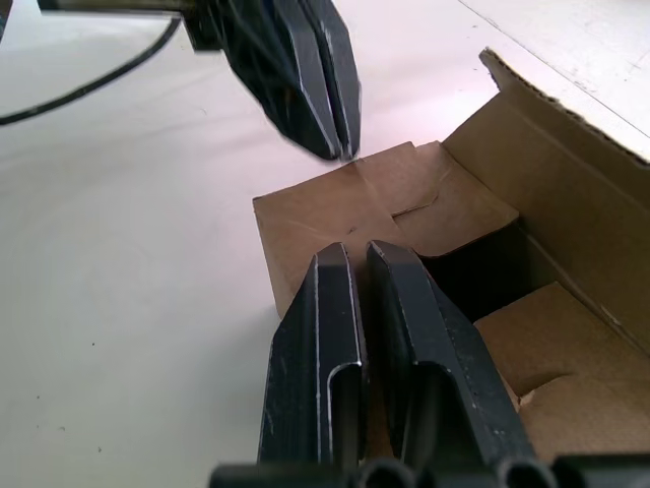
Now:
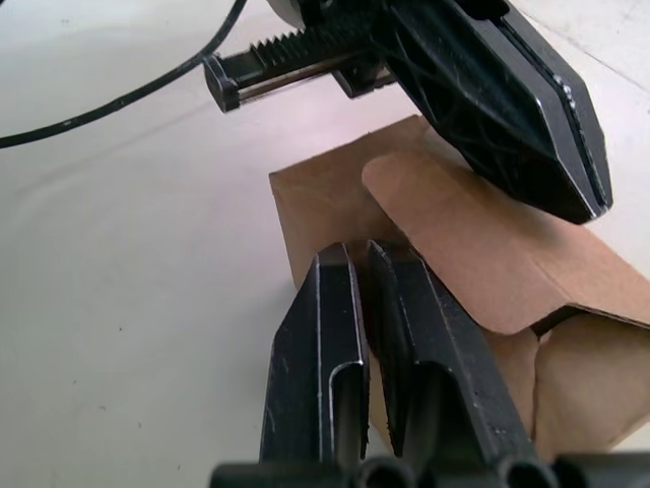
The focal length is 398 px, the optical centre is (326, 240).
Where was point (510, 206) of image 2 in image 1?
moved
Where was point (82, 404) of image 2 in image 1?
[40, 413]
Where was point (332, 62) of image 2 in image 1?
moved
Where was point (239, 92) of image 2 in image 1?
moved
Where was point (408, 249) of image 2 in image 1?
on the gripper
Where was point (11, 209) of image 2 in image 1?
out of view
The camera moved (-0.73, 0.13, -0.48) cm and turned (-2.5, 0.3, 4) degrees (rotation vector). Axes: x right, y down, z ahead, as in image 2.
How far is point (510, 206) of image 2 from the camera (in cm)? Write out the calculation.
In image 1: it moved, so can't triangulate
Depth by eye ≈ 9.8 cm
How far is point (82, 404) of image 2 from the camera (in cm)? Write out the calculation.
In image 1: (40, 413)
Lens distortion: small
Without the rotation = (40, 413) rotated by (2.5, -0.3, -4) degrees = (54, 412)
Parallax in x = 54 - 82 = -28 px
Pixels from centre = 54 - 326 = -272 px
Depth = (focal length × move right - pixels from centre × move ahead) / parallax = (398 × (-0.73) - (-272) × (-0.48)) / (-28) = (-290.54 - 130.56) / (-28) = -421.1 / (-28) = 15.0 cm
